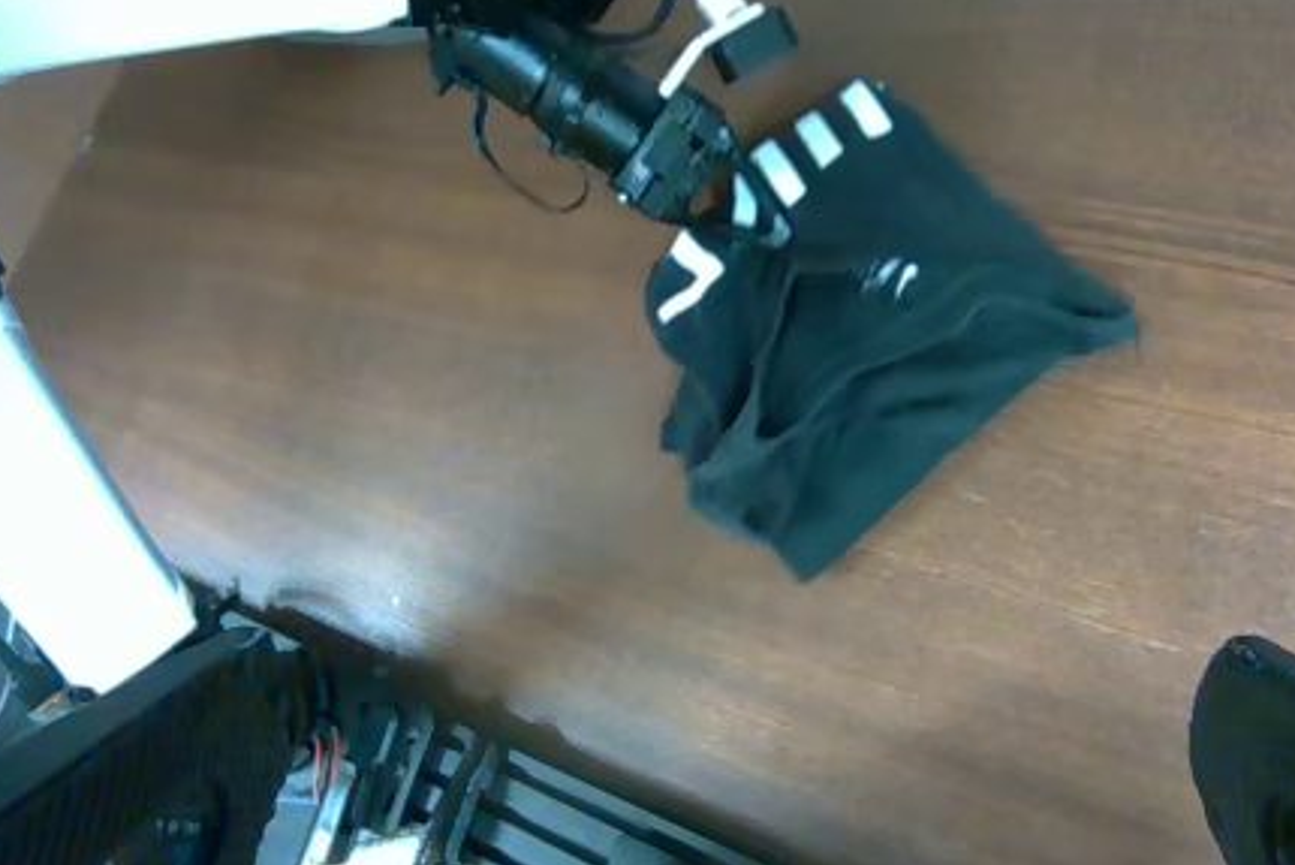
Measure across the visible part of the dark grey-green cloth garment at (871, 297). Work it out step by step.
Physical size ≈ 22.5 cm
Opposite edges: (668, 451), (998, 203)
Apparent size = √((998 - 668)² + (451 - 203)²) = 413 px
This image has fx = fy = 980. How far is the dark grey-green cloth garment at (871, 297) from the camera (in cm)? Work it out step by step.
Depth = focal length × physical size / apparent size = 980 × 22.5 / 413 = 53.4 cm
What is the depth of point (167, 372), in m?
0.77
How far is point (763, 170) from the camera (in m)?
0.55
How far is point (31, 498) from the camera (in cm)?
38.0
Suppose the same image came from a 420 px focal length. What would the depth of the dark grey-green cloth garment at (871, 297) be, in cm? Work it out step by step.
Depth = focal length × physical size / apparent size = 420 × 22.5 / 413 = 22.9 cm
